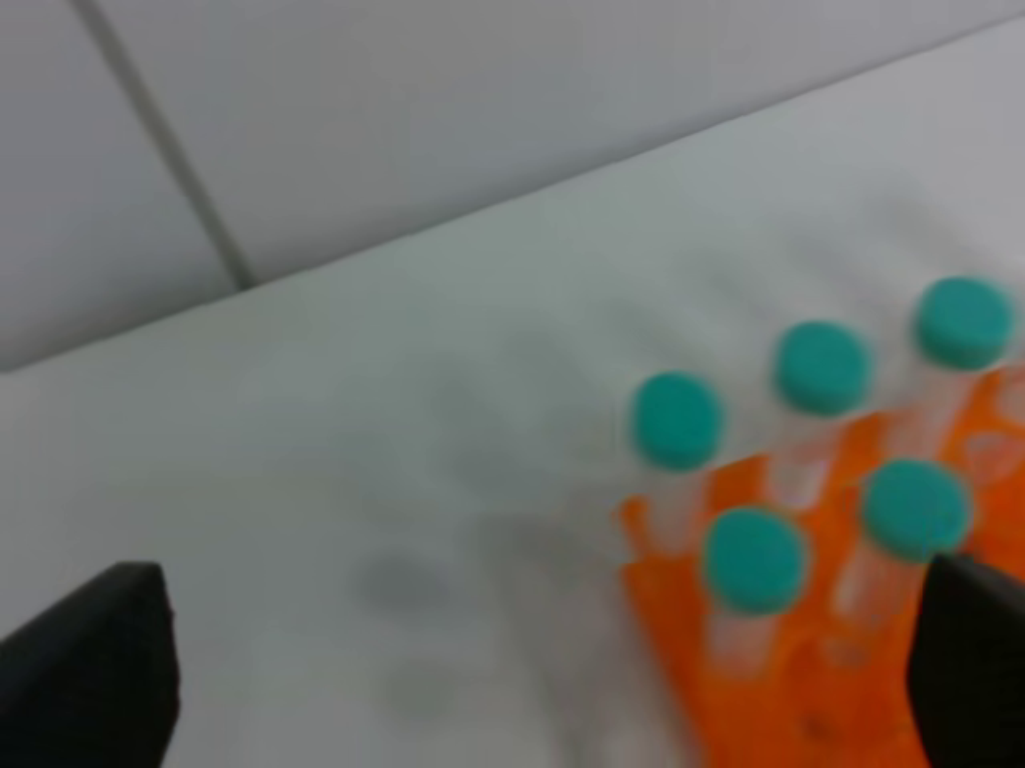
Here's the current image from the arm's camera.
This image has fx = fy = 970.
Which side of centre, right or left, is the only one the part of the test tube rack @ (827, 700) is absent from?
Left
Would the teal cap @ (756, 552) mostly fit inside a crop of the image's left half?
No
